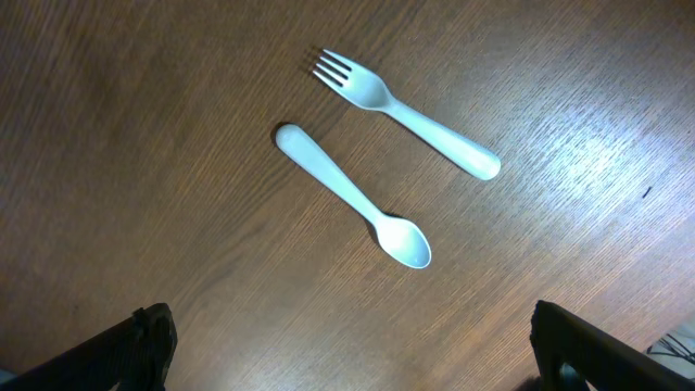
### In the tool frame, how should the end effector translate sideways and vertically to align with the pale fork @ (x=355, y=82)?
right by 0.7 cm / up by 4.0 cm

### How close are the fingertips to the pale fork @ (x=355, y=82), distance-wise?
19.3 cm

